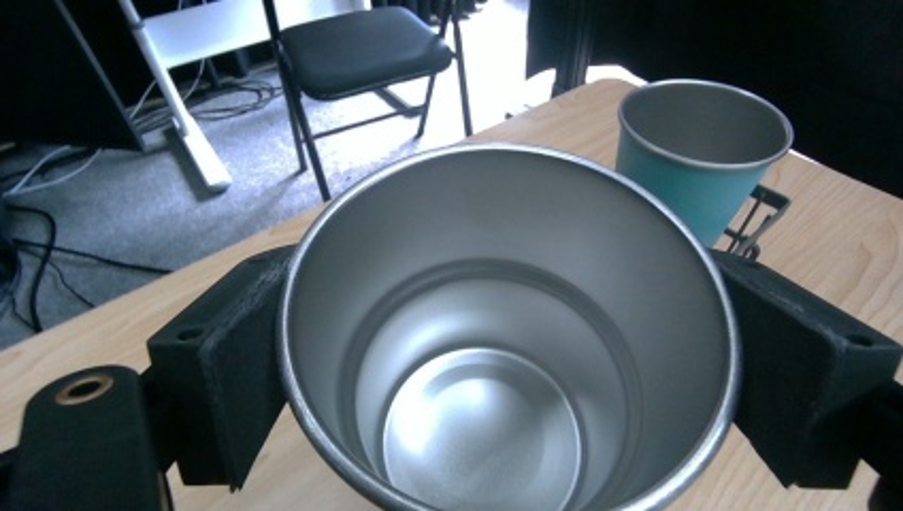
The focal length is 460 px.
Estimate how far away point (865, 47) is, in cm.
83.0
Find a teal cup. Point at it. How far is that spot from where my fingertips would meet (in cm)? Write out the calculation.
Where the fingertips would meet: pixel (491, 286), depth ≈ 11.4 cm
Teal cup: pixel (706, 135), depth ≈ 27.6 cm
Ahead = object depth - fingertip depth = 27.6 - 11.4 = 16.2 cm
Right of the fingertips ≈ 14.3 cm
Down from the fingertips ≈ -8.0 cm
Distance = √(ahead² + right² + down²) = √(16.2² + 14.3² + (-8.0)²) = 23.0 cm
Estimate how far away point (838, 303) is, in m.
0.351
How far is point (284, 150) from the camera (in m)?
1.570
